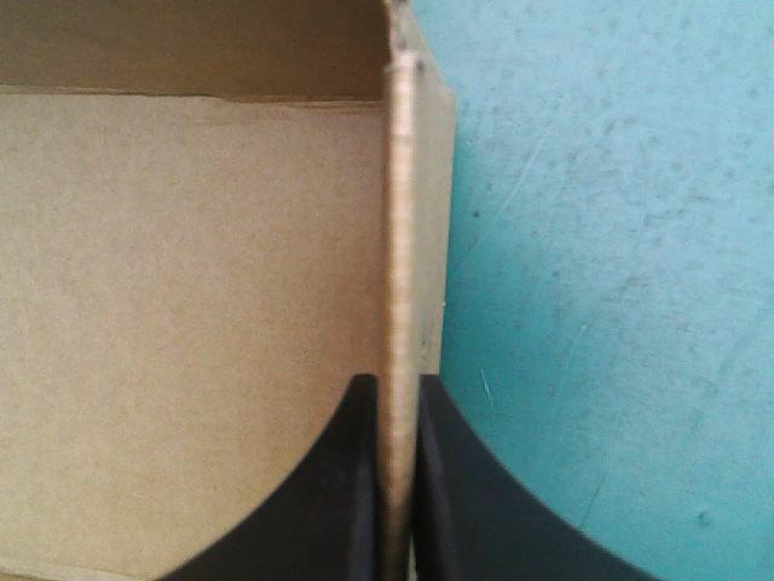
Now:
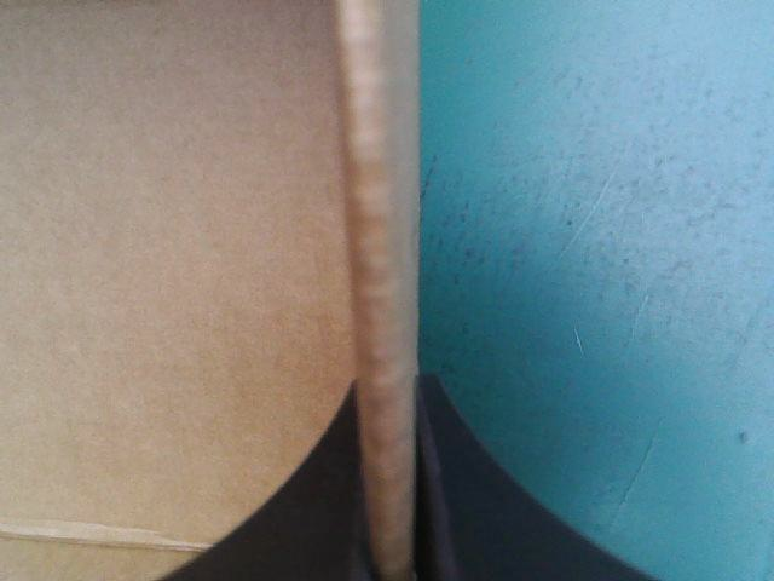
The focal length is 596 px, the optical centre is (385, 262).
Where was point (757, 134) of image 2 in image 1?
[751, 85]
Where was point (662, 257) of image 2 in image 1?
[607, 268]
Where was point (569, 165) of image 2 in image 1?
[474, 120]
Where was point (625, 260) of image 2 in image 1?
[555, 273]
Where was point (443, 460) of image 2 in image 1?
on the gripper
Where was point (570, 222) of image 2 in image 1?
[479, 214]
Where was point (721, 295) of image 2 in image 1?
[686, 327]
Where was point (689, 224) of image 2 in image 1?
[648, 220]
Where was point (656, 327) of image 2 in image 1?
[595, 370]
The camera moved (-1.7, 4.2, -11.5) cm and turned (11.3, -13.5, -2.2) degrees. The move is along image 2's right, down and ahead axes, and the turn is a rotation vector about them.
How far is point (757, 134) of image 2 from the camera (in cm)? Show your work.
In image 1: (751, 85)
Lens distortion: small
With the camera's turn undone = (751, 85) rotated by (-11.3, 13.5, 2.2) degrees = (966, 205)
Shift in x = 966 − 757 = 209 px
Pixels from centre = 966 − 385 = 581 px
Depth = (focal length × move right − pixels from centre × move ahead) ÷ shift = (596 × (-1.7) − 581 × (-11.5)) ÷ 209 = (-1013.2 − (-6681.5)) ÷ 209 = 5668.3 ÷ 209 = 27.1 cm
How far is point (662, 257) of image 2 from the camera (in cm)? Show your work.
In image 1: (607, 268)
Lens distortion: small
With the camera's turn undone = (607, 268) rotated by (-11.3, 13.5, 2.2) degrees = (792, 410)
Shift in y = 410 − 257 = 153 px
Pixels from centre = 410 − 262 = 148 px
Depth = (focal length × move down − pixels from centre × move ahead) ÷ shift = (596 × 4.2 − 148 × (-11.5)) ÷ 153 = (2503.2 − (-1702)) ÷ 153 = 4205.2 ÷ 153 = 27.5 cm
